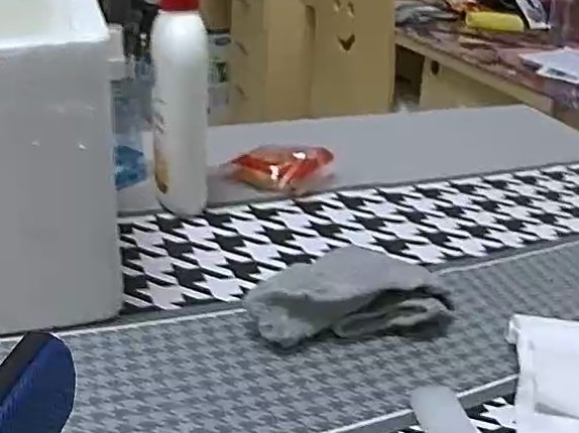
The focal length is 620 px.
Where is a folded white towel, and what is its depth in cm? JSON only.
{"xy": [562, 381], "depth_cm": 28.5}
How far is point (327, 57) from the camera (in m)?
1.459
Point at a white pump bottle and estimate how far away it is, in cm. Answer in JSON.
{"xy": [181, 99], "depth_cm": 41.7}
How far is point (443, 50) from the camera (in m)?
1.069
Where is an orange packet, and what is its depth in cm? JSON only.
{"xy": [279, 167], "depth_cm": 49.7}
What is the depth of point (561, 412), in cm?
27.9
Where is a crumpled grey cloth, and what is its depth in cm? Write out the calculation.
Position in the image: (347, 295)
Edge pixels: (244, 305), (447, 286)
Apparent size = sqrt((447 - 244)**2 + (305 - 286)**2) = 204 px
Real size ~ 11.4 cm
Distance from the camera = focal length * real size / apparent size = 620 * 11.4 / 204 = 34.6 cm
